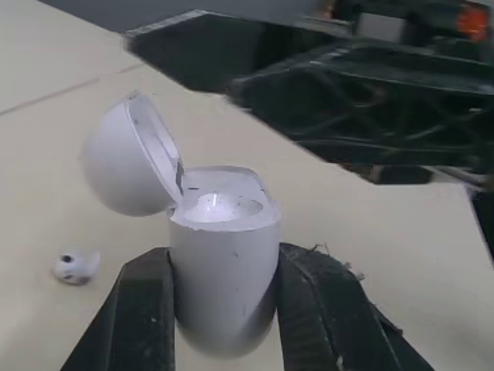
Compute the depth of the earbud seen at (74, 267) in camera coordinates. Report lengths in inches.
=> 9.9 inches
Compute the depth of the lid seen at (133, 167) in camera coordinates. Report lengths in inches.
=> 3.5 inches
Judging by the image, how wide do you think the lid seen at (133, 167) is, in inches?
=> 0.7 inches
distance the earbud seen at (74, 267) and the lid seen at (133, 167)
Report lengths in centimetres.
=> 17.1 centimetres
